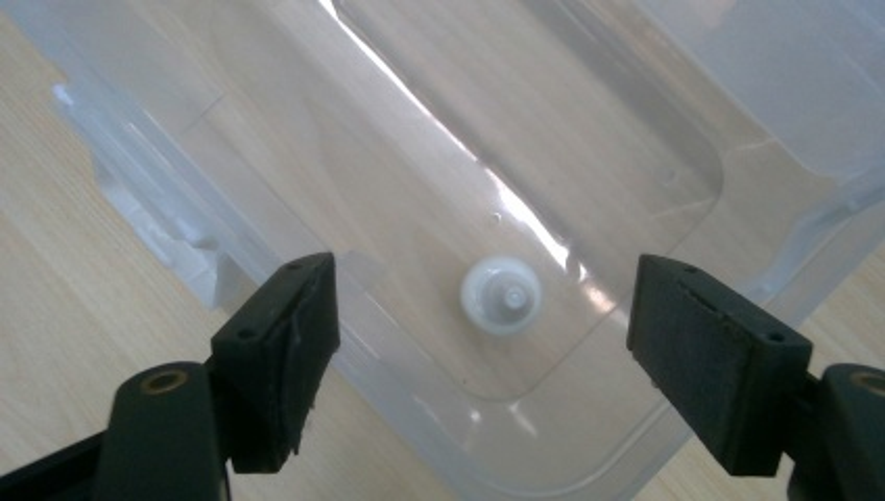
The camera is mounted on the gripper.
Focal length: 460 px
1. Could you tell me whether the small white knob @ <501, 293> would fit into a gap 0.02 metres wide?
no
